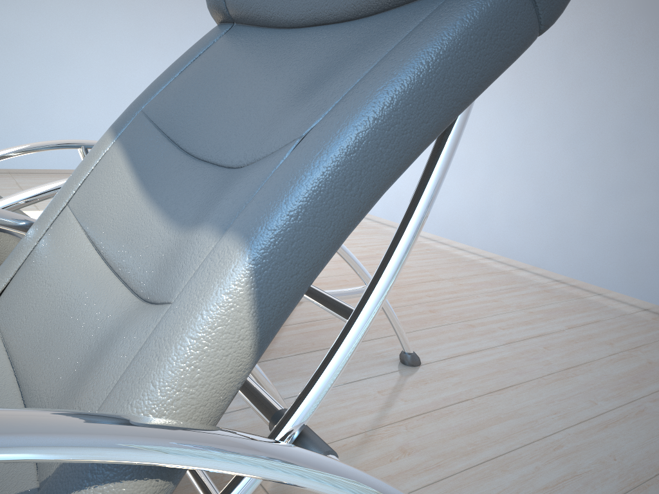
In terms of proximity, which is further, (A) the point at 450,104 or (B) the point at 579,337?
(B) the point at 579,337

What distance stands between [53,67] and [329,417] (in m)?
5.13

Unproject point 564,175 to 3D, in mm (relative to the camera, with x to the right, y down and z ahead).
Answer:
(1299, -397, 3160)

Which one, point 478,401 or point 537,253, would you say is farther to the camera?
point 537,253

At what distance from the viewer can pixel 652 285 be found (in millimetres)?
2803

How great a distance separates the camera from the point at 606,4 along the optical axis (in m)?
2.90

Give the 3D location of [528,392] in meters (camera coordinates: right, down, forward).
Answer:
(0.64, 0.47, 1.85)

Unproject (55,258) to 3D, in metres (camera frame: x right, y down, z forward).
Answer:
(-0.42, 0.02, 0.87)

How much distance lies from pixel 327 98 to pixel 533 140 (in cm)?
301

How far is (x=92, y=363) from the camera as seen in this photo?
0.60 meters

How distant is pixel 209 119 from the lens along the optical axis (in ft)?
2.78

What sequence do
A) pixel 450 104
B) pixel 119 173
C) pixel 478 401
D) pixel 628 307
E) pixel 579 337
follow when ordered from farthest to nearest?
pixel 628 307 > pixel 579 337 > pixel 478 401 > pixel 119 173 > pixel 450 104

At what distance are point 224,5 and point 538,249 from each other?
2.73 meters

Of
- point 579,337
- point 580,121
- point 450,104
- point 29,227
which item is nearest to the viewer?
point 450,104

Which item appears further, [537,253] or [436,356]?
[537,253]

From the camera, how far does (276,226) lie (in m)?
0.48

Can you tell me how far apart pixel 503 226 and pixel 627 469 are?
86.2 inches

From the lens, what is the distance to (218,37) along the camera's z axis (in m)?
1.03

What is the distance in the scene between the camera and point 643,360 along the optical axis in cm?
220

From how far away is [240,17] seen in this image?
1006mm

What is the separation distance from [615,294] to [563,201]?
574 mm

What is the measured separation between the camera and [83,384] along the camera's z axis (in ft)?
1.88

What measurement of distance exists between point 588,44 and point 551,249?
1114 millimetres
